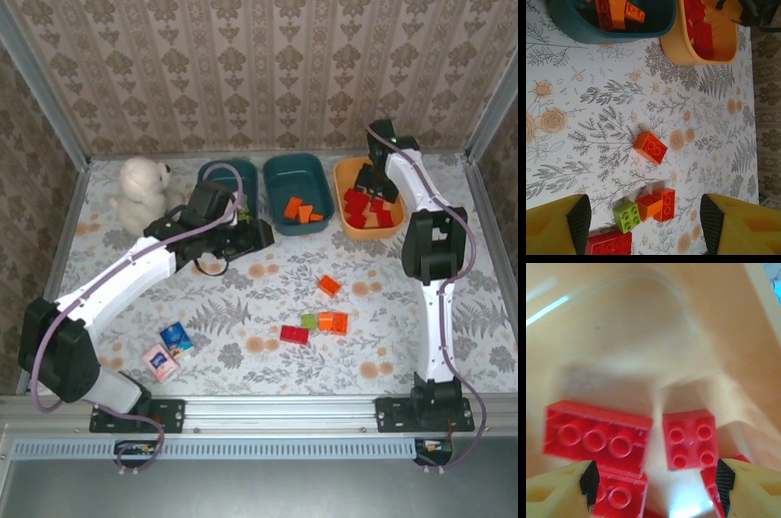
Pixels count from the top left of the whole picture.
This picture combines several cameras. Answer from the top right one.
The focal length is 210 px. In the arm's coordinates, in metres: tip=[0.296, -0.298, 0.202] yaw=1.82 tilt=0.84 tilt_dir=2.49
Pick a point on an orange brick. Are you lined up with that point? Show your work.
Orange brick: at (650, 147)
Going straight down, the gripper lands at: (538, 163)
Offset right in the image ≈ 0.150 m
Offset up in the image ≈ 0.010 m
Image right, in the arm's axes = (cos(yaw), sin(yaw)) = (cos(1.82), sin(1.82)) = (-0.247, 0.969)
Image up, in the arm's axes = (-sin(yaw), cos(yaw)) = (-0.969, -0.247)
Move = offset right × image right + offset up × image up = 0.150 × (-0.247, 0.969) + 0.010 × (-0.969, -0.247) = (-0.047, 0.143) m
Goal = tip + move = (0.296, -0.298) + (-0.047, 0.143) = (0.249, -0.155) m
Length of the move = √((-0.047)² + 0.143²) = 0.151 m
Lined up (within 0.02 m)? 0.151 ≥ 0.02, so no
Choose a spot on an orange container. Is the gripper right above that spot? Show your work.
Orange container: at (724, 48)
Going straight down, the gripper lands at: (538, 163)
Offset right in the image ≈ 0.321 m
Offset up in the image ≈ 0.196 m
Image right, in the arm's axes = (cos(yaw), sin(yaw)) = (cos(1.82), sin(1.82)) = (-0.247, 0.969)
Image up, in the arm's axes = (-sin(yaw), cos(yaw)) = (-0.969, -0.247)
Move = offset right × image right + offset up × image up = 0.321 × (-0.247, 0.969) + 0.196 × (-0.969, -0.247) = (-0.269, 0.263) m
Goal = tip + move = (0.296, -0.298) + (-0.269, 0.263) = (0.027, -0.035) m
Length of the move = √((-0.269)² + 0.263²) = 0.376 m
Lined up (within 0.02 m)? 0.376 ≥ 0.02, so no
